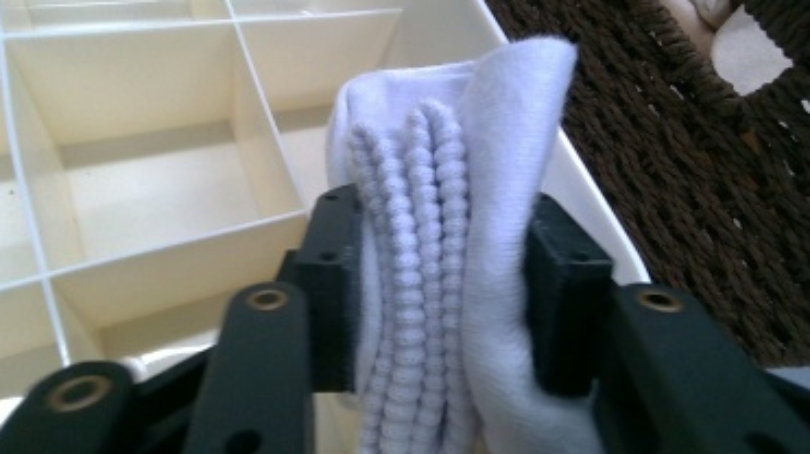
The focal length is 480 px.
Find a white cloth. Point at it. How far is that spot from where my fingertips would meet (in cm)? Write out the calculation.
Where the fingertips would meet: at (426, 226), depth: about 11.2 cm
White cloth: at (487, 101), depth: about 9.7 cm
Ahead = object depth - fingertip depth = 9.7 - 11.2 = -1.5 cm
Right of the fingertips: about 1.1 cm
Down from the fingertips: about -2.6 cm
Straight-line distance = sqrt(ahead^2 + right^2 + down^2) = sqrt((-1.5)^2 + 1.1^2 + (-2.6)^2) = 3.2 cm
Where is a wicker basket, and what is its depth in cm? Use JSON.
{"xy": [717, 164], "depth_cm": 16.6}
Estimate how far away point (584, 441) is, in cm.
7.2
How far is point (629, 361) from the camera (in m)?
0.063
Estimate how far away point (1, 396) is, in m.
0.122
